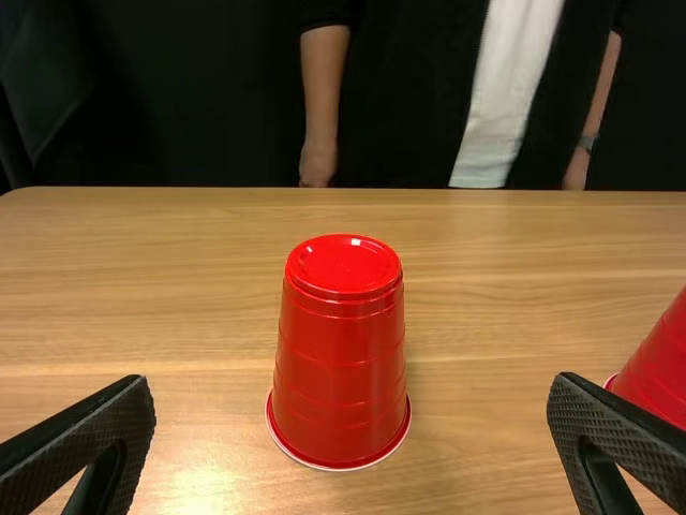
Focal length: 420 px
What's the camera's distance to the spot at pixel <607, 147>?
Around 28.3in
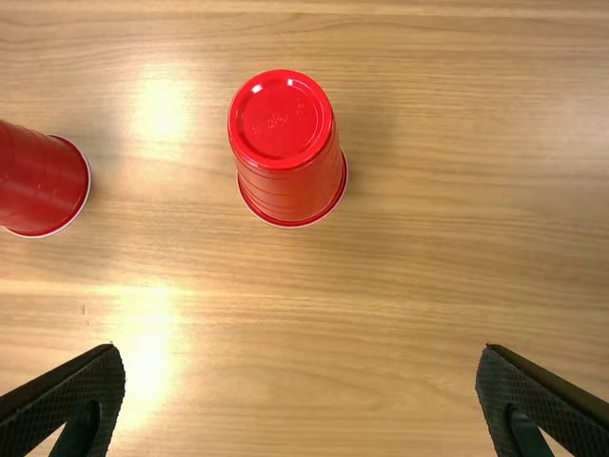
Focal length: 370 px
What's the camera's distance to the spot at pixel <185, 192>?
Around 13.0in
